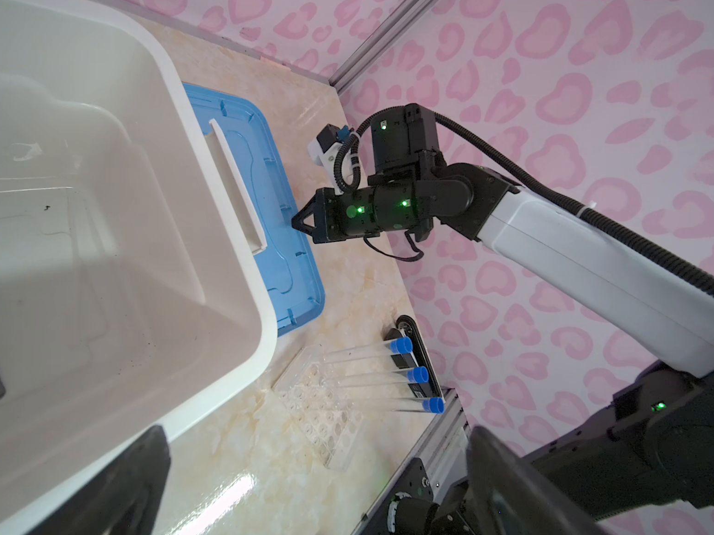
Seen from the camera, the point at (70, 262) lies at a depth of 249 mm.
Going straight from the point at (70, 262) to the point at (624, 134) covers 738 mm.
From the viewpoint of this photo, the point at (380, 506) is 457 mm away.
